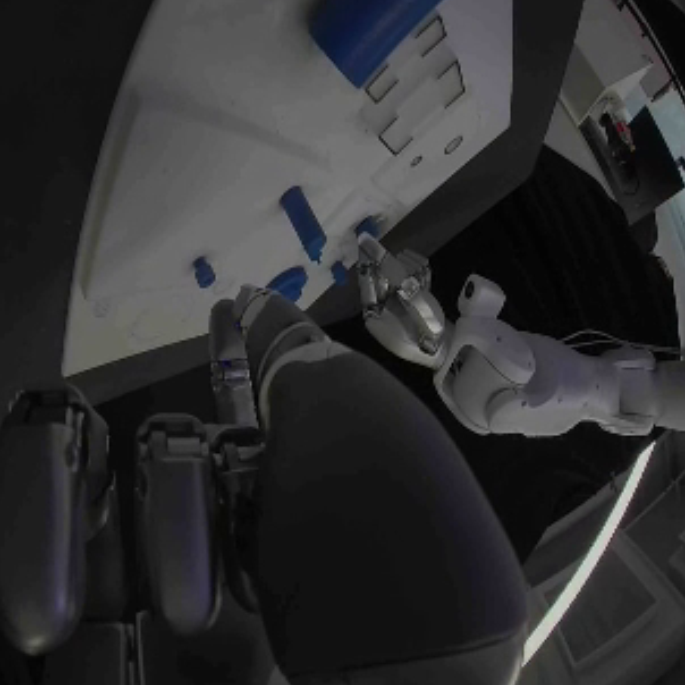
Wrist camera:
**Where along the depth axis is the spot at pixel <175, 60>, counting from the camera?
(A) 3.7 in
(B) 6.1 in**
A

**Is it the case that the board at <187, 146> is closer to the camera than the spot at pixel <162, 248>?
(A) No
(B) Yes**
B

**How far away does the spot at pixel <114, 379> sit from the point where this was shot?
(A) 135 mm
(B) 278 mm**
B

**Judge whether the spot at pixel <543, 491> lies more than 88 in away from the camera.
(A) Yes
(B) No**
B

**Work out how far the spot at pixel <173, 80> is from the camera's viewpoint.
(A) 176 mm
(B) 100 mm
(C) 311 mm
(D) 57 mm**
B

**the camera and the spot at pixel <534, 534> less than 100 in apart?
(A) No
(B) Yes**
B

